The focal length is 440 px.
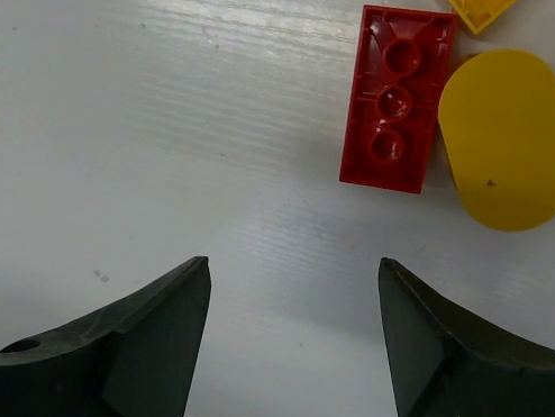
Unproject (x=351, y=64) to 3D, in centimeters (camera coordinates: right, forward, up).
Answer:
(3.0, 17.5, 5.7)

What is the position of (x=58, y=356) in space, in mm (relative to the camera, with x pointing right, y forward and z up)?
(-33, 69, -23)

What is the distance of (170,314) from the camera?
11.2cm

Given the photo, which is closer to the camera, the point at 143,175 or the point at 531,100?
the point at 531,100

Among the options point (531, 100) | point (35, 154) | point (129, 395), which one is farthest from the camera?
point (35, 154)

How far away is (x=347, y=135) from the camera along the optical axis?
16.2cm

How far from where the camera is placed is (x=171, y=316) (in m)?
0.112

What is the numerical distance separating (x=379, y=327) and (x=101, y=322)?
0.149m

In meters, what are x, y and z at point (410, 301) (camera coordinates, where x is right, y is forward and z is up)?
(0.031, 0.102, -0.022)

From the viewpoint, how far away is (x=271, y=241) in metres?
0.210

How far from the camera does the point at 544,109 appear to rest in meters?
0.136

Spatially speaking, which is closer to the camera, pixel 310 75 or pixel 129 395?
pixel 129 395

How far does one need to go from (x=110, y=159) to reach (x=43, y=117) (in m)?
0.038

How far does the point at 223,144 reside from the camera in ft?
0.657

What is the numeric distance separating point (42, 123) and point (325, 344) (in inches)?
6.94

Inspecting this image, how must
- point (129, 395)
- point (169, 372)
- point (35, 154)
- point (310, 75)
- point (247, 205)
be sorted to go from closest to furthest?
point (129, 395) → point (169, 372) → point (310, 75) → point (247, 205) → point (35, 154)

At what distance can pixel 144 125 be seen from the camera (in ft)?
0.680

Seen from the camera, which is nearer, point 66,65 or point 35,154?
point 66,65

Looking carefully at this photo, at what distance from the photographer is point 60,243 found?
9.53 inches

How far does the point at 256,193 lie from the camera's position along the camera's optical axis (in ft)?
0.668

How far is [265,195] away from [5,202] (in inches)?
5.69

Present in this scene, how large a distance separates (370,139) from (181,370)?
100 millimetres

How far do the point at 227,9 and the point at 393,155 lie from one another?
0.090 m
